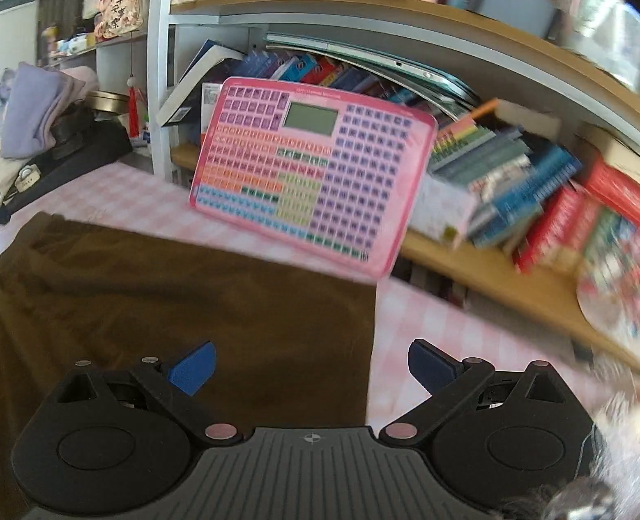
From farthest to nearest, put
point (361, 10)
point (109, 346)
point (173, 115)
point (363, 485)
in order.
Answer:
1. point (173, 115)
2. point (361, 10)
3. point (109, 346)
4. point (363, 485)

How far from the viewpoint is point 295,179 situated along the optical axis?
1.247 ft

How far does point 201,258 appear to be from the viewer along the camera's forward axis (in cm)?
34.2

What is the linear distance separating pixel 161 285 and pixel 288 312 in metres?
0.132

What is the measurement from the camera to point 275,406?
0.220 metres

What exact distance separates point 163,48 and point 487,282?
59.9 cm

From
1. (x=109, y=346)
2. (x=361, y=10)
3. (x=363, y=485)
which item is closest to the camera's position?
(x=363, y=485)

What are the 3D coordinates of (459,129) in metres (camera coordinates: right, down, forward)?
(0.174, -0.163, 0.331)

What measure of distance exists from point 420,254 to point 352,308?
0.407ft

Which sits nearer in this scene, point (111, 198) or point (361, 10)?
point (361, 10)

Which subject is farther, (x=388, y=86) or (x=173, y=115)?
(x=173, y=115)

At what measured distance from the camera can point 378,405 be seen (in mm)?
248

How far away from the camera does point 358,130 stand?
347mm

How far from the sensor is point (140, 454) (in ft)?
0.141

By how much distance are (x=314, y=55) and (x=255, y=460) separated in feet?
1.486

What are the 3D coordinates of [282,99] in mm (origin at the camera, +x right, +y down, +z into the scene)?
(-49, -214, 367)

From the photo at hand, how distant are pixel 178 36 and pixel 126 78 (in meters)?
0.419

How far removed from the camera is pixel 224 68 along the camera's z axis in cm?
39.7

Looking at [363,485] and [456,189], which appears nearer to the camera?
[363,485]

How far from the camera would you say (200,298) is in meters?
0.283

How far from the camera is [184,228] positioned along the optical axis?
1.323ft

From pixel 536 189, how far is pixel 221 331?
397mm

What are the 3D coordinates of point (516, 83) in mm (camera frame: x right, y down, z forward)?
(287, -258, 325)
